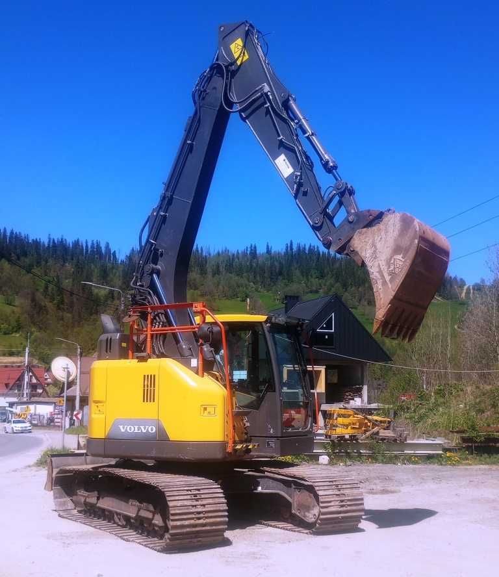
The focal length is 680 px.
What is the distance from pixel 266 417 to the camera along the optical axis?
9375 millimetres

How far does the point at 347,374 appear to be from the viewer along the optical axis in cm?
4344

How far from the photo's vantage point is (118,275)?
78312 mm

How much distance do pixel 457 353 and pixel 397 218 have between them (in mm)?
34270

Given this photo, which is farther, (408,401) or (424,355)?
(424,355)

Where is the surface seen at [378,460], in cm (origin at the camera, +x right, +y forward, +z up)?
(385, 2038, -513)

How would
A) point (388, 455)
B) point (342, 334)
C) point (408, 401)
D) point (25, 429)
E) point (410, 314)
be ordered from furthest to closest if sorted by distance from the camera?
1. point (25, 429)
2. point (342, 334)
3. point (408, 401)
4. point (388, 455)
5. point (410, 314)

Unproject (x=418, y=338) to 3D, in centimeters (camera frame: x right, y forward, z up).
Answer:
(1072, 4344, -320)

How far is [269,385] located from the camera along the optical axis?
9469 mm

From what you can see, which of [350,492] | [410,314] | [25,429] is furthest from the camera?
[25,429]

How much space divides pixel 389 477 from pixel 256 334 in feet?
28.5

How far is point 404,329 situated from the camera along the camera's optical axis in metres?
8.23

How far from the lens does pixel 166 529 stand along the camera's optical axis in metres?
8.86

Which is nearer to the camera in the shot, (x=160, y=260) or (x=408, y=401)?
(x=160, y=260)

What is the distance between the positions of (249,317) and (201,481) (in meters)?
2.33

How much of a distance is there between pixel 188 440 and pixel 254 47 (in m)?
6.05

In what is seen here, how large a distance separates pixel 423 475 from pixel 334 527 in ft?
28.3

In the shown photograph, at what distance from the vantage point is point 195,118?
37.1 ft

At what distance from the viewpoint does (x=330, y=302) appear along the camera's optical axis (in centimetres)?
4034

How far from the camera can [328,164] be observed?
9172 millimetres

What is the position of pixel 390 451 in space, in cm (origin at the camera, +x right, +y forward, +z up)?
(436, 2106, -502)

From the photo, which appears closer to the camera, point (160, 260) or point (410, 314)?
point (410, 314)

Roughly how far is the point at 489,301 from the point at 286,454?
2946 cm
